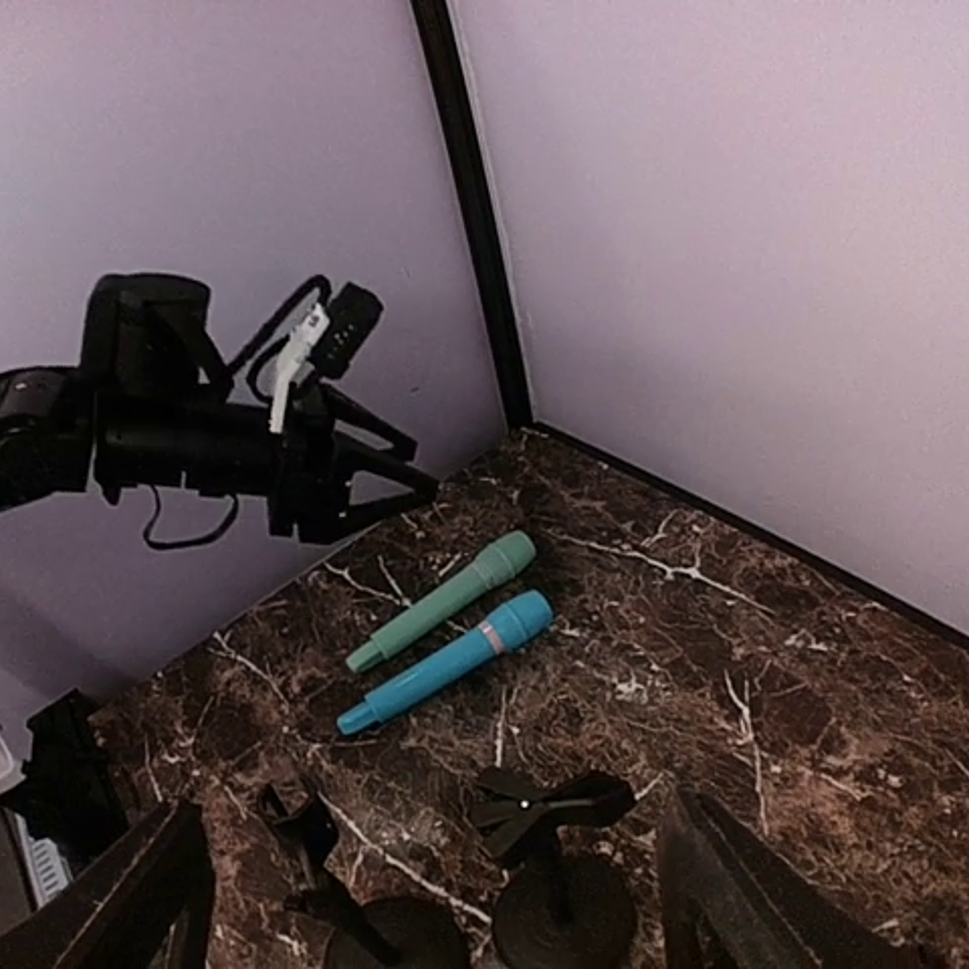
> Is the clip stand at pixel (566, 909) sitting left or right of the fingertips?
Right
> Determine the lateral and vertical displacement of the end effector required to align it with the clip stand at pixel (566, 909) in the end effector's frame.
Right 93 mm and down 366 mm
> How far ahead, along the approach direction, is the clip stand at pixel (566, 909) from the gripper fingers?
191 mm
